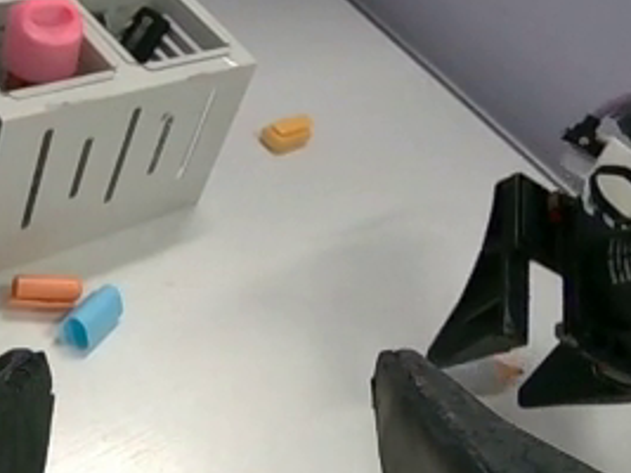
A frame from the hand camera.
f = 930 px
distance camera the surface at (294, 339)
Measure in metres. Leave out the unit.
0.607
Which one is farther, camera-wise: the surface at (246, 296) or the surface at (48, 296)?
surface at (246, 296)
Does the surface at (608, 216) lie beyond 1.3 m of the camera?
No.
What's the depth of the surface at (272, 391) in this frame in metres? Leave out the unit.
0.569
